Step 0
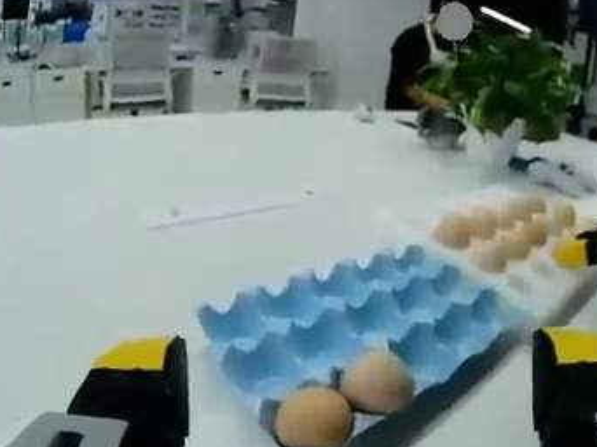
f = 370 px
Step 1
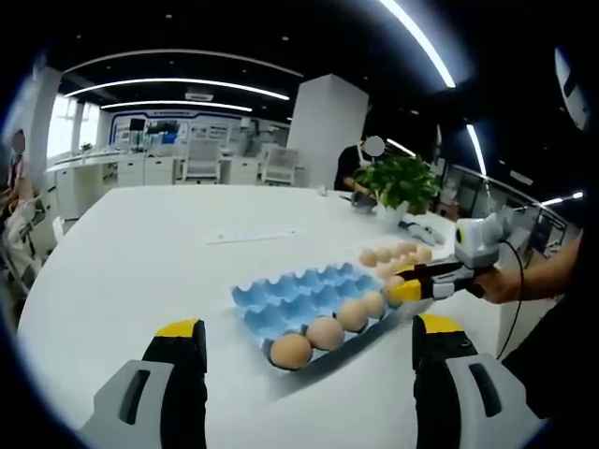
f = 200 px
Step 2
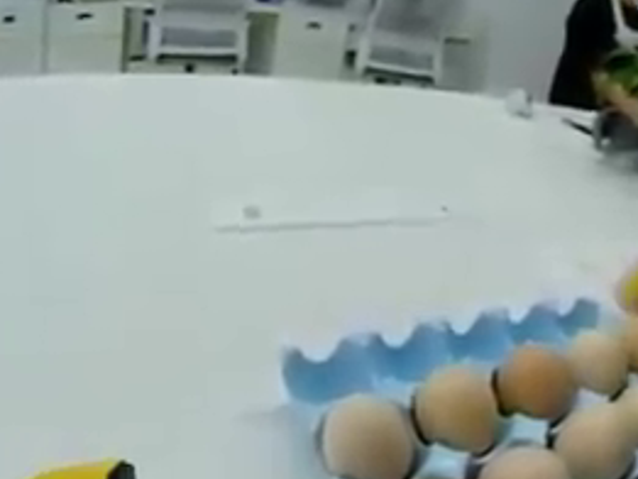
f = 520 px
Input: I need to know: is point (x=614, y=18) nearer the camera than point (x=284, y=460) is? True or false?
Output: False
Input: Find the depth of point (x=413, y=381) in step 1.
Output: 6.8 inches
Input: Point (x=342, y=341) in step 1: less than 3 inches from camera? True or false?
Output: False
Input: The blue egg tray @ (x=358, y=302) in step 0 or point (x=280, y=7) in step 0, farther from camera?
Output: Point (x=280, y=7) in step 0
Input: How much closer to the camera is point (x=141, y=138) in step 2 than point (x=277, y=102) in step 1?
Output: 188.7 inches
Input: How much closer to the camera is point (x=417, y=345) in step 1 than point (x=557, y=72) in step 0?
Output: 21.3 inches
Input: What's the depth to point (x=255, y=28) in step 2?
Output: 100.3 inches
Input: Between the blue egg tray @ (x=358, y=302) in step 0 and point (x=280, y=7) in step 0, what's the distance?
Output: 285.8 inches
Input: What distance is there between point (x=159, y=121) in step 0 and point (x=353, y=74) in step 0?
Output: 100.9 inches
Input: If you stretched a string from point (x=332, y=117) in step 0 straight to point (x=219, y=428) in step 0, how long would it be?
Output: 40.5 inches
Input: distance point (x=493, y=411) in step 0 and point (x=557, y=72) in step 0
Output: 29.6 inches
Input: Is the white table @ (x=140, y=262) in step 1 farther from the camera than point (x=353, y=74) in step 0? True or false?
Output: False
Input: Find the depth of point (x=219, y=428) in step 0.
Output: 8.3 inches
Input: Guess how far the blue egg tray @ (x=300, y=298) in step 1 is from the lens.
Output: 10.5 inches
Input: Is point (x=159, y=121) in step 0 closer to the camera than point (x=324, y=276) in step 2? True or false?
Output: False
